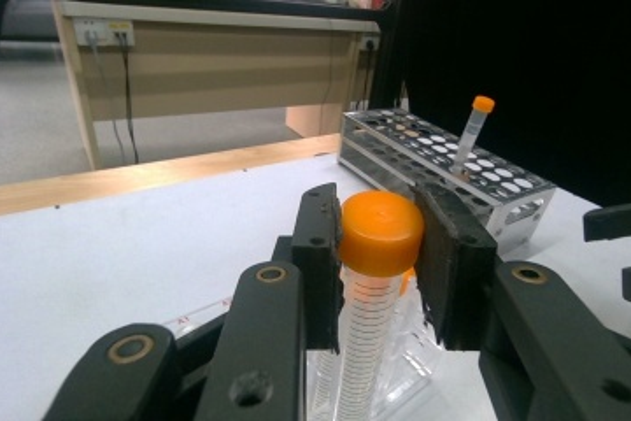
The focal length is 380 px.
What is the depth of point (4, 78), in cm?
267.9
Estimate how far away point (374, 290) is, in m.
0.099
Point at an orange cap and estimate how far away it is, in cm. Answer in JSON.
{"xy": [381, 235], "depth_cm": 9.3}
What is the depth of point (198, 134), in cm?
227.9
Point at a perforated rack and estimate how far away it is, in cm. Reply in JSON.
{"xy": [397, 151], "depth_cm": 44.7}
